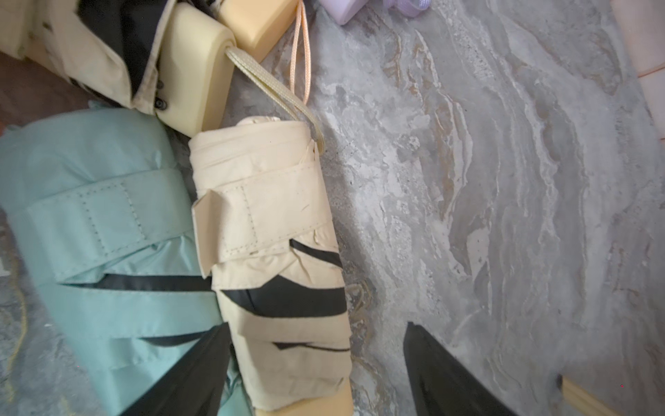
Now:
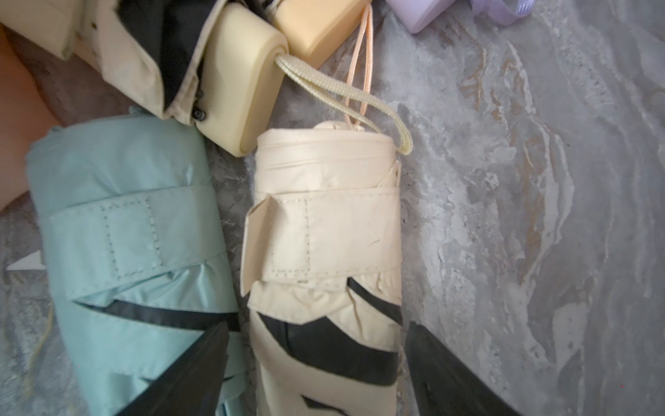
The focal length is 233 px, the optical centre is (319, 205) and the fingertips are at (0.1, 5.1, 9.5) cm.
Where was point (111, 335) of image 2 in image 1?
[105, 306]
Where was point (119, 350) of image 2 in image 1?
[116, 318]
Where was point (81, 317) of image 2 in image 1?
[72, 295]
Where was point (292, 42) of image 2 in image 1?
[238, 35]
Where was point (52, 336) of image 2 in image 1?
[29, 337]
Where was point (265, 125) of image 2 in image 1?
[222, 111]
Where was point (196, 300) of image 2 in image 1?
[181, 266]
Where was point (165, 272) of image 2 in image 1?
[149, 245]
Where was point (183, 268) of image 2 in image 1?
[165, 240]
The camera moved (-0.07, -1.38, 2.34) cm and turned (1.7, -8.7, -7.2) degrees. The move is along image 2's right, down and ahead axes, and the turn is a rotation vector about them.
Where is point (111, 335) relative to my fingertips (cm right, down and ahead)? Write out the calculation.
Same point in image 1: (105, 306)
Lens distortion: small
With the camera's turn undone = (105, 306) rotated by (-1.7, 8.7, 7.2) degrees = (151, 279)
Parallax in y = 279 - 335 = -56 px
Pixels from centre = 279 - 205 = 74 px
Depth = (focal length × move down - pixels from centre × move ahead) / parallax = (233 × (-1.38) - 74 × 2.34) / (-56) = (-321.54 - 173.16) / (-56) = -494.7 / (-56) = 8.8 cm
Right of the camera ≈ -7.9 cm
Down from the camera ≈ 4.6 cm
From the fingertips = (right, down, depth) - fingertips = (-7.9, 4.6, 8.8) - (0.1, 5.1, 9.5) = (-8.0, -0.5, -0.7) cm
Between the fingers? no
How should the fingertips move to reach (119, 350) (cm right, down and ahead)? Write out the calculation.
Same point in image 1: (116, 318)
Lens distortion: small
With the camera's turn undone = (116, 318) rotated by (-1.7, 8.7, 7.2) degrees = (158, 292)
Parallax in y = 292 - 350 = -58 px
Pixels from centre = 292 - 205 = 87 px
Depth = (focal length × move down - pixels from centre × move ahead) / parallax = (233 × (-1.38) - 87 × 2.34) / (-58) = (-321.54 - 203.58) / (-58) = -525.12 / (-58) = 9.1 cm
Right of the camera ≈ -7.8 cm
Down from the camera ≈ 5.3 cm
From the fingertips = (right, down, depth) - fingertips = (-7.8, 5.3, 9.1) - (0.1, 5.1, 9.5) = (-7.9, 0.2, -0.4) cm
Between the fingers? no
